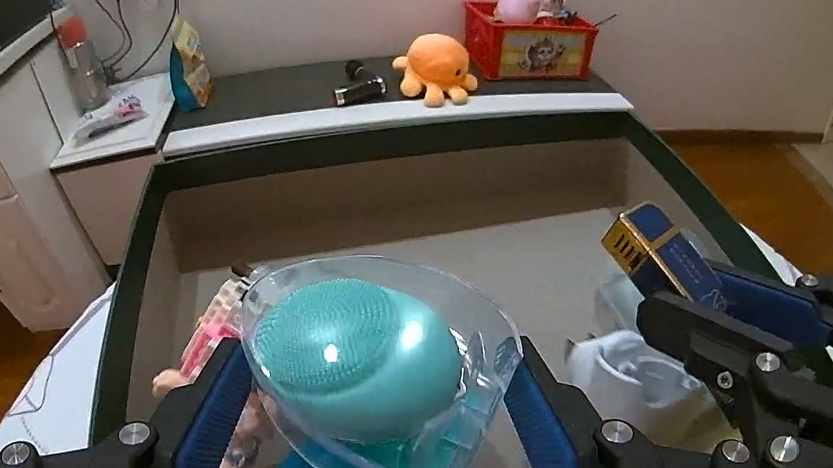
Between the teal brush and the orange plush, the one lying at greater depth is the orange plush.
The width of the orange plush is 16.7 cm.
